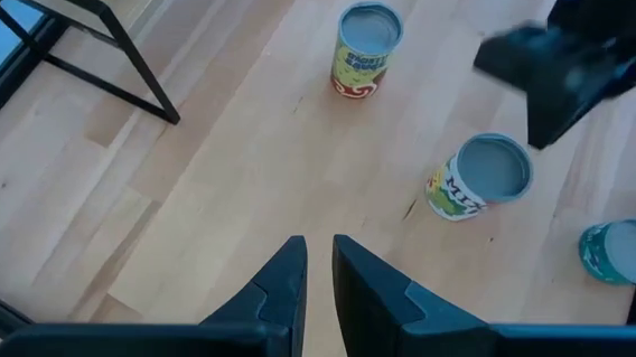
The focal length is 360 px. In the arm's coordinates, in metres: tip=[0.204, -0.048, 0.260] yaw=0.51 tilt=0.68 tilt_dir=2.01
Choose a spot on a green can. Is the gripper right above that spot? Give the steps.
Green can: pixel (608, 240)
Where the gripper would land: (277, 294)
Gap right in the image: about 0.317 m
Gap up in the image: about 0.046 m
Image right, in the arm's axes = (cos(yaw), sin(yaw)) = (cos(0.51), sin(0.51)) = (0.873, 0.488)
Image up, in the arm's axes = (-sin(yaw), cos(yaw)) = (-0.488, 0.873)
Move = gap right * image right + gap up * image up = 0.317 * (0.873, 0.488) + 0.046 * (-0.488, 0.873) = (0.254, 0.195) m
Goal = tip + move = (0.204, -0.048) + (0.254, 0.195) = (0.458, 0.147) m
Distance to move = sqrt(0.254^2 + 0.195^2) = 0.320 m
Lined up (within 0.02 m)? 0.320 >= 0.02, so no
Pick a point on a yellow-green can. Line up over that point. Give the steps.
Yellow-green can: pixel (370, 22)
Where the gripper would land: (277, 294)
Gap right in the image: about 0.090 m
Gap up in the image: about 0.257 m
Image right, in the arm's axes = (cos(yaw), sin(yaw)) = (cos(0.51), sin(0.51)) = (0.873, 0.488)
Image up, in the arm's axes = (-sin(yaw), cos(yaw)) = (-0.488, 0.873)
Move = gap right * image right + gap up * image up = 0.090 * (0.873, 0.488) + 0.257 * (-0.488, 0.873) = (-0.047, 0.268) m
Goal = tip + move = (0.204, -0.048) + (-0.047, 0.268) = (0.157, 0.220) m
Distance to move = sqrt((-0.047)^2 + 0.268^2) = 0.272 m
Lined up already (within 0.02 m)? 0.272 >= 0.02, so no
